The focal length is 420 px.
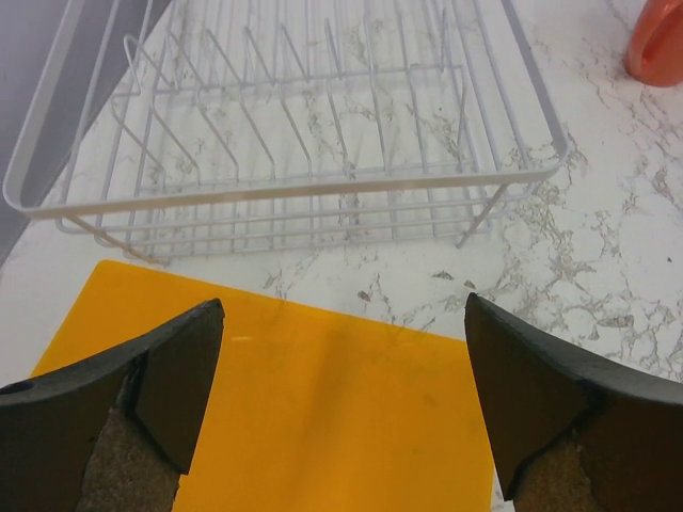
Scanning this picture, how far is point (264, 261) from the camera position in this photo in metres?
0.33

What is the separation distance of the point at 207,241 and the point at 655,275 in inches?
13.61

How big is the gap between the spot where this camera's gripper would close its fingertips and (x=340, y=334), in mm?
153

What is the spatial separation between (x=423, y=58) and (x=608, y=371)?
16.03 inches

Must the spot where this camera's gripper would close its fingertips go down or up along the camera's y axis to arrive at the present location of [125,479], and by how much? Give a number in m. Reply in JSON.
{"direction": "down", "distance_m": 0.027}

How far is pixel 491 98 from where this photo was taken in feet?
1.29

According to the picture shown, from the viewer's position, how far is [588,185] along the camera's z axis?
0.35 meters

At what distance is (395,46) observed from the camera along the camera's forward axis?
16.87 inches

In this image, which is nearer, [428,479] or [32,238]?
[428,479]

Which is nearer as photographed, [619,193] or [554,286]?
[554,286]

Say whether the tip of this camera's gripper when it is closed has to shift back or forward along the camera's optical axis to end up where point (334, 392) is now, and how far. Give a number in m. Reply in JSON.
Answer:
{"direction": "forward", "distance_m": 0.131}

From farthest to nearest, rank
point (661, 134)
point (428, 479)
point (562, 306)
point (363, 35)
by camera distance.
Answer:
1. point (363, 35)
2. point (661, 134)
3. point (562, 306)
4. point (428, 479)

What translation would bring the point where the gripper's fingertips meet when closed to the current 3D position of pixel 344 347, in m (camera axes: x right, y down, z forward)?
(-0.001, 0.044, 0.144)

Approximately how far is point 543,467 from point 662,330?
272 millimetres

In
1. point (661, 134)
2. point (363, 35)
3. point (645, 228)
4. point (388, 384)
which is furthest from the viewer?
point (363, 35)

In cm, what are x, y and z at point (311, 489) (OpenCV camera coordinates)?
(-2.2, 14.2, 25.4)

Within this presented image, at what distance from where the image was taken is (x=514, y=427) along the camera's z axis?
4.12 inches

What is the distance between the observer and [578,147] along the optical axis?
14.35 inches

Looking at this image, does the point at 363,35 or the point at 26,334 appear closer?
the point at 26,334

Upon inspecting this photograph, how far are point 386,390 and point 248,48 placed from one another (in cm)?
36.4

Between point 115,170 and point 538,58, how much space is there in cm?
42.0

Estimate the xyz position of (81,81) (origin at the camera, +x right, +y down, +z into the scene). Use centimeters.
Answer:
(-27.9, -18.5, 43.4)

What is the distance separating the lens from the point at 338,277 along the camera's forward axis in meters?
0.32

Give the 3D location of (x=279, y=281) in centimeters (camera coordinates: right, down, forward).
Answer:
(-5.2, 1.8, 31.8)

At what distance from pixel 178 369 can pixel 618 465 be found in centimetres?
9.8

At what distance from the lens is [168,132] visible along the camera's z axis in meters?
0.38

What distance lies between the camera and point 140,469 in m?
0.09
